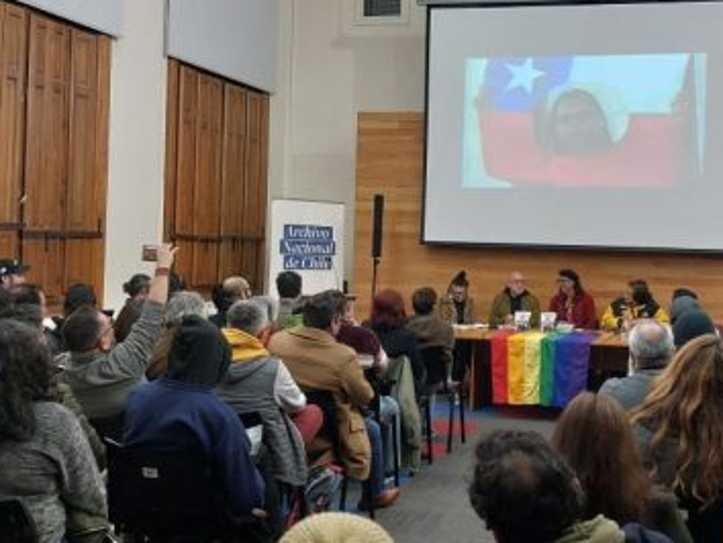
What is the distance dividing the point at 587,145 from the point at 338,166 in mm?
3188

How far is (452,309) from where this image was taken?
28.9ft

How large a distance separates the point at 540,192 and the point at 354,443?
600 centimetres

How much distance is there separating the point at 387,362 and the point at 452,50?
18.3 feet

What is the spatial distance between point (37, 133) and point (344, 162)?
4.49 metres

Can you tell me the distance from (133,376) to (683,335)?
2911 millimetres

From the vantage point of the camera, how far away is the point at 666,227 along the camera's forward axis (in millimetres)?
9186

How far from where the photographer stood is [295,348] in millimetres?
4265

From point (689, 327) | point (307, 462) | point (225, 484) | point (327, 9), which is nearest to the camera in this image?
point (225, 484)

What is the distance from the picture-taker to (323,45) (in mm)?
11127

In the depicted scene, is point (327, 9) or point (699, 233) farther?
point (327, 9)

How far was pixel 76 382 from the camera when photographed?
12.4ft

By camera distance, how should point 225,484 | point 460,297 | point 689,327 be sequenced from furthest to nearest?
point 460,297
point 689,327
point 225,484

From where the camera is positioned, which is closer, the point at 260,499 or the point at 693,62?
the point at 260,499

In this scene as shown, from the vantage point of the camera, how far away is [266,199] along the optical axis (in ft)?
36.1

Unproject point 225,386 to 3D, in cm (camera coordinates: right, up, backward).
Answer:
(-52, -44, -367)

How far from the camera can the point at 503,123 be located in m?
9.73

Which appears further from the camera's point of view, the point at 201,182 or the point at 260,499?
the point at 201,182

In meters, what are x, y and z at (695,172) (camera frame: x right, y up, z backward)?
(3.41, 1.01, -9.01)

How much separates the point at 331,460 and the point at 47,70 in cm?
454

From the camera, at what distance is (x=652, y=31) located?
906 centimetres

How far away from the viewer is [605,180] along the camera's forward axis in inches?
369

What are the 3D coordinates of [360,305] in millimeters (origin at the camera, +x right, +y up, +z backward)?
(6, -389, -10877)
